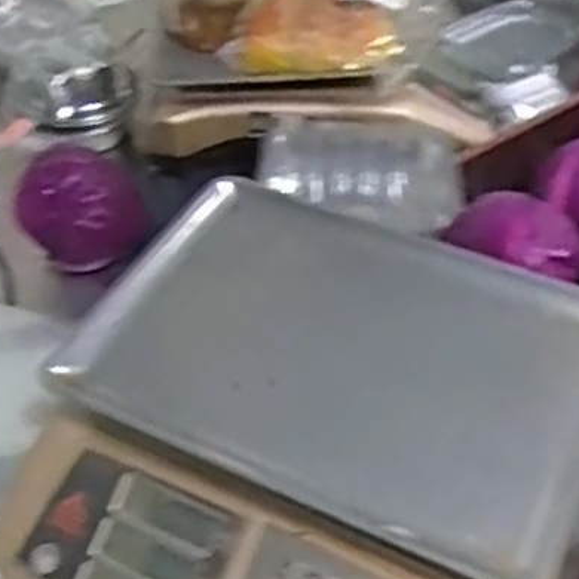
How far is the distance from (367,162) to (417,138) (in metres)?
0.06

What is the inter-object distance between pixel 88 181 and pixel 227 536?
341 millimetres

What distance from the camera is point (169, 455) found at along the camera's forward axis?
55.3cm

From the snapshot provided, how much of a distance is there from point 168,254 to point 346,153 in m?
0.30

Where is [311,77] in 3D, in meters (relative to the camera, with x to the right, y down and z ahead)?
(0.020, -0.195, 0.802)

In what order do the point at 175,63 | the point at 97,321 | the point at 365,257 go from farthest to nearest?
1. the point at 175,63
2. the point at 365,257
3. the point at 97,321

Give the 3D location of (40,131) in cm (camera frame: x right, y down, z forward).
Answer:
(-24.7, -15.7, 86.3)

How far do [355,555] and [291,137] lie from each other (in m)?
0.45

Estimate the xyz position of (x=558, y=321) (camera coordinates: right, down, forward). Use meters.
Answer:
(0.189, 0.023, 0.602)

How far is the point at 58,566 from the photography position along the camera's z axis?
1.798ft

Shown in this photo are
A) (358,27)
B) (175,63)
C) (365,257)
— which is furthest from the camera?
(175,63)

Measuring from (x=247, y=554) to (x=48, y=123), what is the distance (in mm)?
551

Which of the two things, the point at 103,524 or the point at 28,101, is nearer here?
the point at 103,524

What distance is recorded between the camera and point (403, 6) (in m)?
0.80

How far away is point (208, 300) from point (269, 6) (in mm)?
339

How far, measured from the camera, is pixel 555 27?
1.05 metres

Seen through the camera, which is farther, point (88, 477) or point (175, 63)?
point (175, 63)

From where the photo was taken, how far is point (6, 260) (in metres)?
0.79

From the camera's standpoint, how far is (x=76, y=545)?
55.0 centimetres

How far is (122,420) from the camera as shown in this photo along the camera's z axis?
1.832 ft

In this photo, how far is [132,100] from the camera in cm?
89.2

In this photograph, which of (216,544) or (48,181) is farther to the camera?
(48,181)

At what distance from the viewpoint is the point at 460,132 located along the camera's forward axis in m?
0.89
